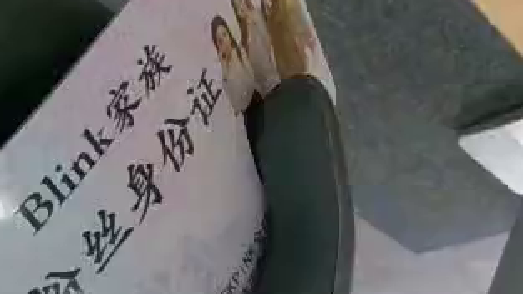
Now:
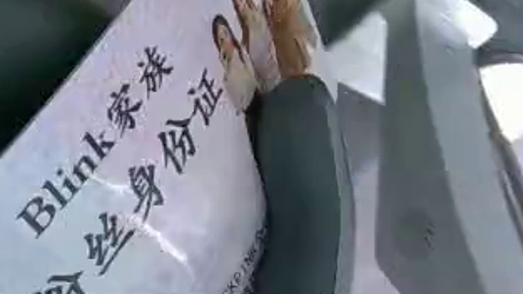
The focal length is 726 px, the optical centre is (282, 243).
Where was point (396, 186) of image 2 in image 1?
out of view
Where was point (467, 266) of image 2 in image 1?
out of view
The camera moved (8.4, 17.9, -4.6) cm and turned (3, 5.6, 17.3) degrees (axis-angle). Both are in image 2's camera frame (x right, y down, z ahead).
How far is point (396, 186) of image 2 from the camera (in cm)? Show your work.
Match in image 1: out of view, so can't triangulate
Depth by eye ≈ 139.0 cm
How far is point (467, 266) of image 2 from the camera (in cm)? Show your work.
Match in image 1: out of view, so can't triangulate
Depth by eye ≈ 122.7 cm
